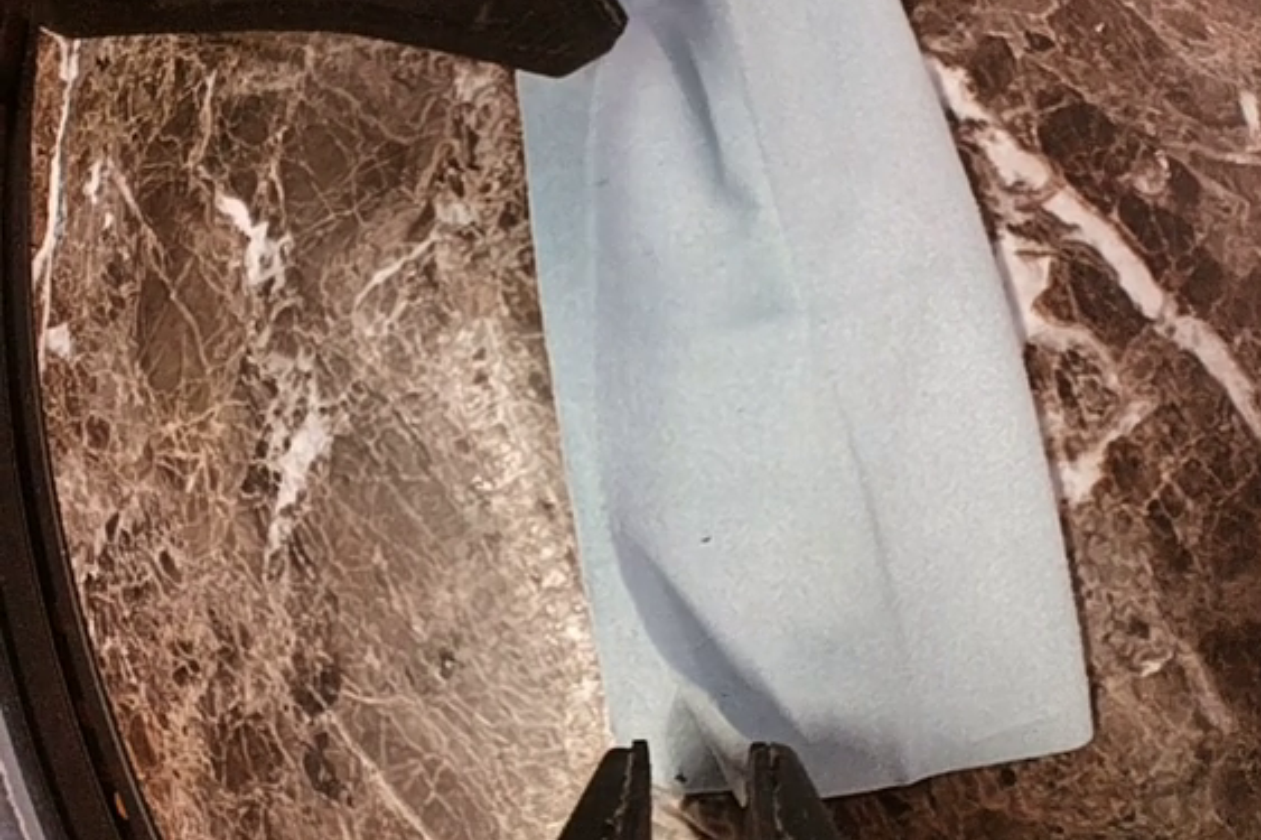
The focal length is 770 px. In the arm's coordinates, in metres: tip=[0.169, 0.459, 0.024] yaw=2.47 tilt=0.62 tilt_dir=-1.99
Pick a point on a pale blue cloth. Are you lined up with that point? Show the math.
Pale blue cloth: pixel (823, 556)
Going straight down, the gripper lands at: (713, 752)
Gap right in the picture ≈ 0.016 m
Gap up in the picture ≈ 0.029 m
Picture right, in the arm's axes = (cos(yaw), sin(yaw)) = (cos(2.47), sin(2.47)) = (-0.783, 0.622)
Picture up, in the arm's axes = (-sin(yaw), cos(yaw)) = (-0.622, -0.783)
Move = gap right × picture right + gap up × picture up = 0.016 × (-0.783, 0.622) + 0.029 × (-0.622, -0.783) = (-0.031, -0.013) m
New position = tip + move = (0.169, 0.459) + (-0.031, -0.013) = (0.138, 0.446) m
Distance to move = √((-0.031)² + (-0.013)²) = 0.034 m
Lined up (within 0.02 m)? 0.034 ≥ 0.02, so no
